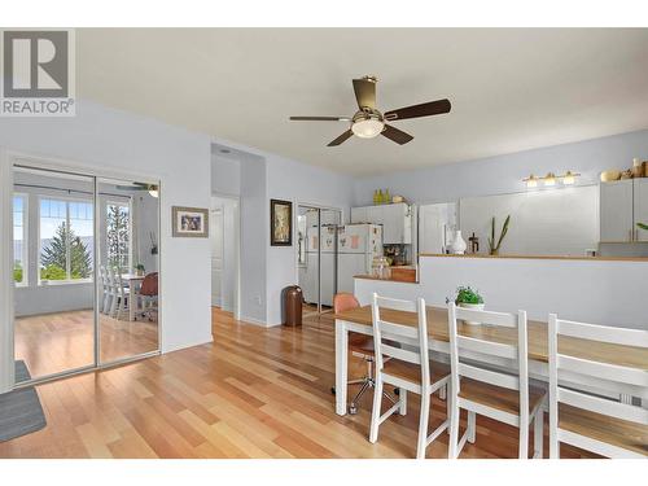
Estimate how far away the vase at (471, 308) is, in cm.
199.5
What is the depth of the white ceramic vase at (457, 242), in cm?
275.6
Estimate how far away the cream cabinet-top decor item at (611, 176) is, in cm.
377.7
